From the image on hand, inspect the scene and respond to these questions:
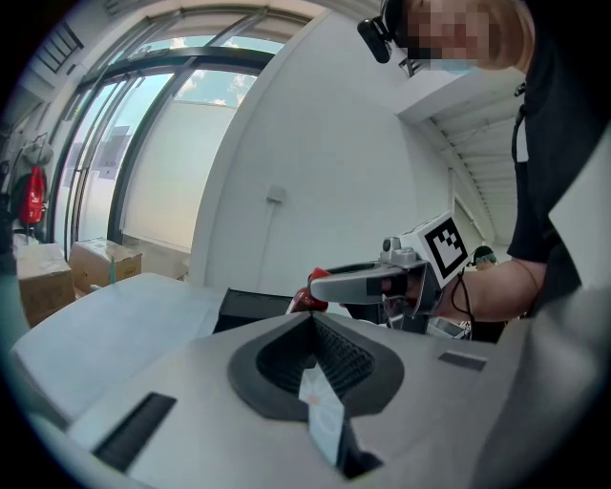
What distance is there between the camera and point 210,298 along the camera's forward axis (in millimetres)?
485

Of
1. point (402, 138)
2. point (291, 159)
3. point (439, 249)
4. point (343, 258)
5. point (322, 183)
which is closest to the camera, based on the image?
point (439, 249)

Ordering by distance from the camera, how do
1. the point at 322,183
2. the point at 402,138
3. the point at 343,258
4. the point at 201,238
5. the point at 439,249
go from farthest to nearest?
the point at 402,138
the point at 343,258
the point at 322,183
the point at 201,238
the point at 439,249

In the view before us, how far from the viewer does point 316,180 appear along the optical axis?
0.824 metres

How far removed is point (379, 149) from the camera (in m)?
0.951

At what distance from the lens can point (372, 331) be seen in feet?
0.237

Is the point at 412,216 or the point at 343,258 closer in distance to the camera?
the point at 343,258

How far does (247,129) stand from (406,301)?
3.312 ft

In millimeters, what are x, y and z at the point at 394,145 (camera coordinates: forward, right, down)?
(1001, 762, -849)

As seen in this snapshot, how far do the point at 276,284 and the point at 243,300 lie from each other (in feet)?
1.291

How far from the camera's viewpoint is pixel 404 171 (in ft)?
3.453

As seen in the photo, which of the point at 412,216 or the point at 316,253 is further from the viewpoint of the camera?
the point at 412,216

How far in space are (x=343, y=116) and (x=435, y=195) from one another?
1.302 metres

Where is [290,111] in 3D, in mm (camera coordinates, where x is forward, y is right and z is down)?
(728, -105, -842)

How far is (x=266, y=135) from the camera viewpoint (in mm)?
708

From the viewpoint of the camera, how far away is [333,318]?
100 millimetres

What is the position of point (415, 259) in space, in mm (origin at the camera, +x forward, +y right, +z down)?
(142, 124, 19)

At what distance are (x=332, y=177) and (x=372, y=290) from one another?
0.858 meters

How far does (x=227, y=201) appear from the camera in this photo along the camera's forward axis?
27.19 inches

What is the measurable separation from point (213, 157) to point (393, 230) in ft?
5.025

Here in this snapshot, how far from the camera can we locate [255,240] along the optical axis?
75.3 centimetres

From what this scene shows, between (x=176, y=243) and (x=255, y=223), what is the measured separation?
762 millimetres

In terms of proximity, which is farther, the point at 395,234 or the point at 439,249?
the point at 395,234
